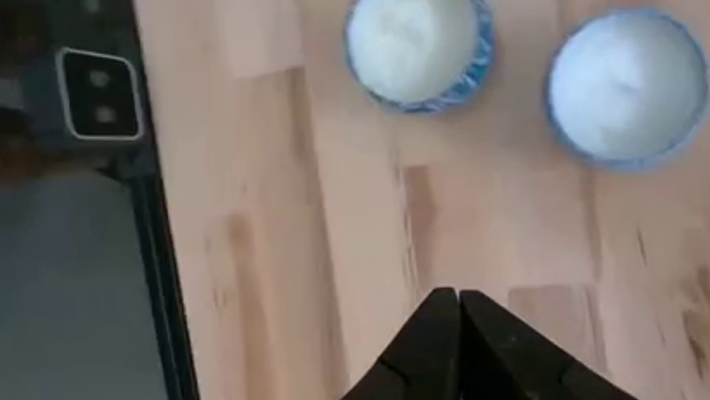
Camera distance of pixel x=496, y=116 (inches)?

10.0

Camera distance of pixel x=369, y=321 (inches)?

11.3

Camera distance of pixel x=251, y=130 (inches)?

11.8

